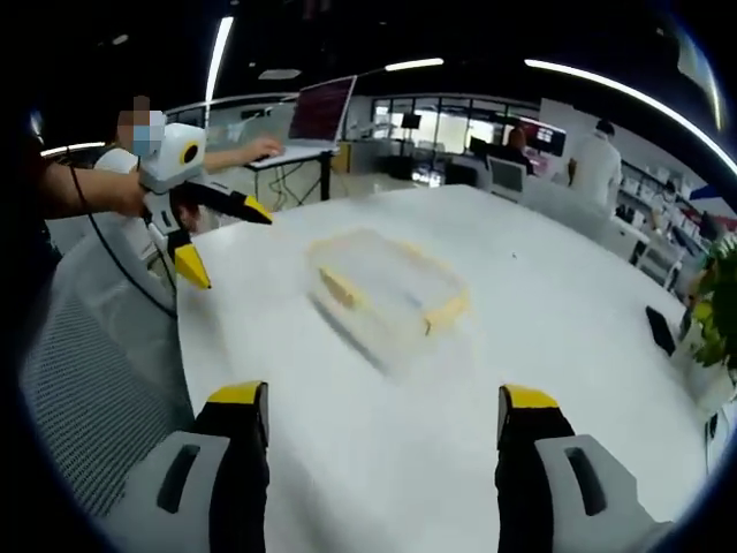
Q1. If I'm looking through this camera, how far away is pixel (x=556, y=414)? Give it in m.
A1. 0.061

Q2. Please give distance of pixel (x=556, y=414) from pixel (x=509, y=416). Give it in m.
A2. 0.020

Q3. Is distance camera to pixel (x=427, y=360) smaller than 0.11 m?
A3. no

